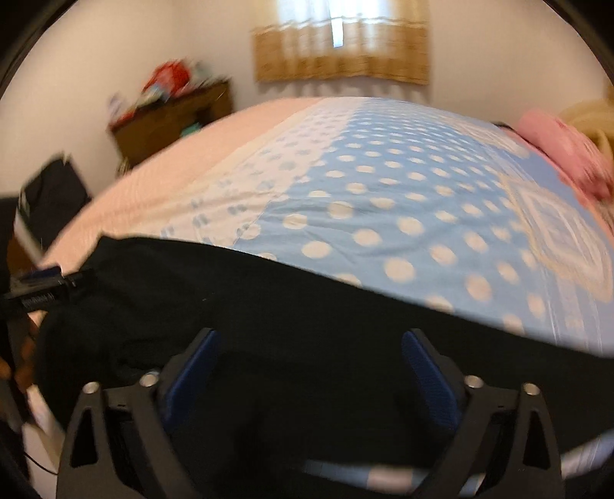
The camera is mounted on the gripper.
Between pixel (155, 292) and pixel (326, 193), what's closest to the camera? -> Pixel (155, 292).
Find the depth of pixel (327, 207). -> 31.1 cm.
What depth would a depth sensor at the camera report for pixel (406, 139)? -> 50.3 cm.
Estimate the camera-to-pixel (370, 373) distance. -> 15.9 cm.
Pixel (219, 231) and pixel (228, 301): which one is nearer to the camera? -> Pixel (228, 301).
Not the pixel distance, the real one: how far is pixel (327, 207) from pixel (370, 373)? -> 21.9 cm.
